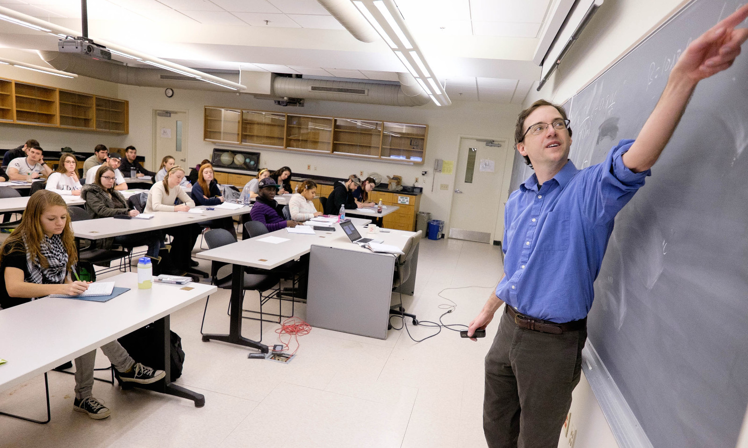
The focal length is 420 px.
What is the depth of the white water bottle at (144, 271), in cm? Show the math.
Edges: (144, 256), (145, 288)
True span ≈ 18.0 cm
Span in pixels = √((145 - 144)² + (288 - 256)²) = 32 px
Distance from the camera = focal length · true span / span in pixels = 420 · 18.0 / 32 = 236.2 cm
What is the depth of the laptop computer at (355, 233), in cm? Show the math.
Edges: (341, 222), (366, 243)
True span ≈ 32.7 cm
Span in pixels = √((366 - 341)² + (243 - 222)²) = 33 px
Distance from the camera = focal length · true span / span in pixels = 420 · 32.7 / 33 = 416.2 cm
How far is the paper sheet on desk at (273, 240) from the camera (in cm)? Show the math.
Edges: (256, 240), (289, 240)
True span ≈ 31.8 cm
Span in pixels = 289 - 256 = 33 px
Distance from the camera = focal length · true span / span in pixels = 420 · 31.8 / 33 = 404.7 cm
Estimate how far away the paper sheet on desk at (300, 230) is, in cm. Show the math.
Edges: (286, 229), (314, 230)
True span ≈ 30.4 cm
Span in pixels = √((314 - 286)² + (230 - 229)²) = 28 px
Distance from the camera = focal length · true span / span in pixels = 420 · 30.4 / 28 = 456.0 cm
